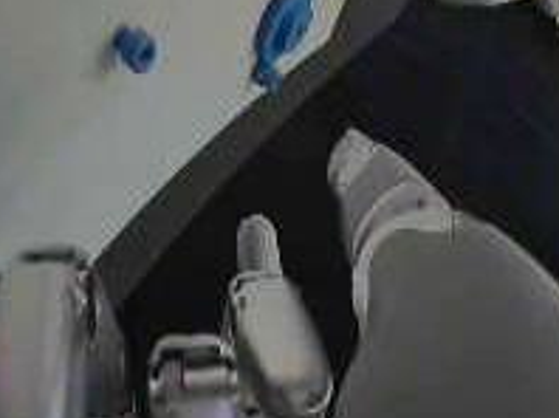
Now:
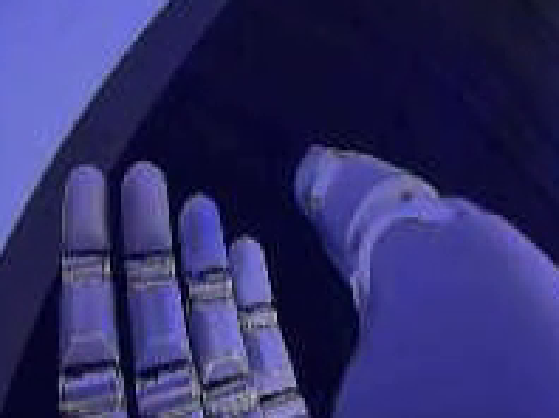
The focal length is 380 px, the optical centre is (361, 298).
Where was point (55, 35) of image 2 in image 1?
[116, 155]
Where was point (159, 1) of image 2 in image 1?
[208, 135]
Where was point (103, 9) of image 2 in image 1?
[159, 138]
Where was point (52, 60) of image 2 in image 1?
[111, 177]
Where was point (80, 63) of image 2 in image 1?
[134, 182]
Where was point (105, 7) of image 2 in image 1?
[162, 136]
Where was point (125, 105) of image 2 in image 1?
[167, 222]
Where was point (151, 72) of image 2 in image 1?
[193, 194]
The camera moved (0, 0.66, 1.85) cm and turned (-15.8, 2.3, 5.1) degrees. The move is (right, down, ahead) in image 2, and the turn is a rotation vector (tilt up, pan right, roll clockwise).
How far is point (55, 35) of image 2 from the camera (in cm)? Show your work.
Same point in image 1: (116, 155)
Lens distortion: too large to triangulate
Estimated depth: about 12.9 cm
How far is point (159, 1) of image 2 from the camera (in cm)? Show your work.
Same point in image 1: (208, 135)
Lens distortion: too large to triangulate
Estimated depth: about 21.7 cm
